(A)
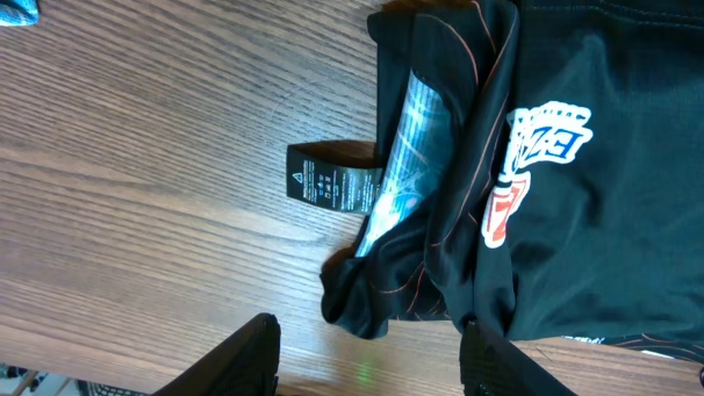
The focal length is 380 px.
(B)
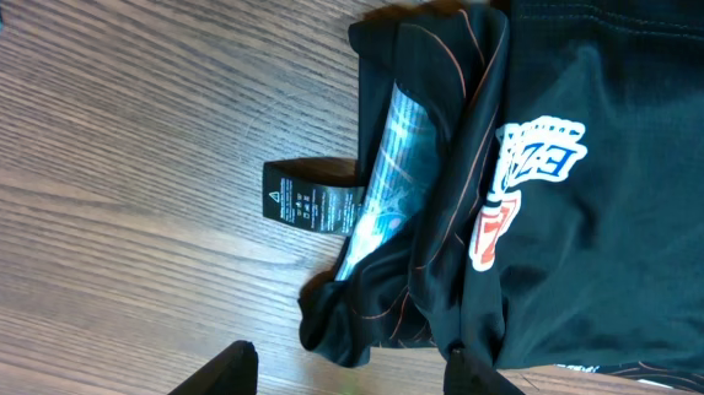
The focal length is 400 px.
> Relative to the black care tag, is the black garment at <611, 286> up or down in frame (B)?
down
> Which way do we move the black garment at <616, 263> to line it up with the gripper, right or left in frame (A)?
left
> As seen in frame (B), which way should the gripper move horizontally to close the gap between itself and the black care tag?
left
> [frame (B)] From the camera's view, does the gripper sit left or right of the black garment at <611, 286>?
left
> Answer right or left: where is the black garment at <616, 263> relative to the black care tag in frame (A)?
right
